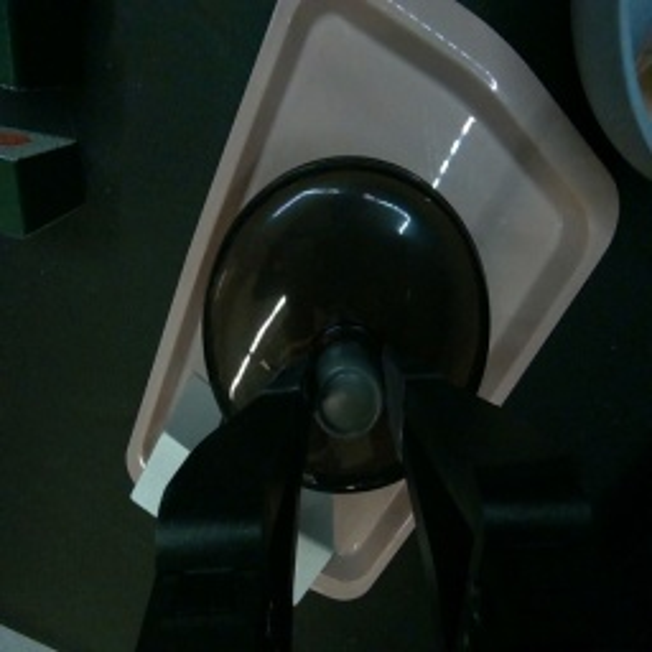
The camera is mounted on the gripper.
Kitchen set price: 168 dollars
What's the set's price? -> 168 dollars
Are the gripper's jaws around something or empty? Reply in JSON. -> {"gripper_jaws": "around something"}
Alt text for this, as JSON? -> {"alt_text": "A black gripper holding a dark round lid by its knob over a pale pink tray"}
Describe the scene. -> A black gripper holds the knob of a dark, shiny, round lid above a pale pink tray. The tray lies on a dark surface, with a light grey blocky item partly hidden near its lower end. A green box-like object is at the left, and part of a rounded, pale container shows at the upper right.
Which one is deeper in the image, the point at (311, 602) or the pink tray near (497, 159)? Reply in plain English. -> It's the point at (311, 602).
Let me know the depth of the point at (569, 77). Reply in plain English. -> The camera is 149 mm from the point at (569, 77).
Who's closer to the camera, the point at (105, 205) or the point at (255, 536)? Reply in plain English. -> The nearer one is the point at (255, 536).
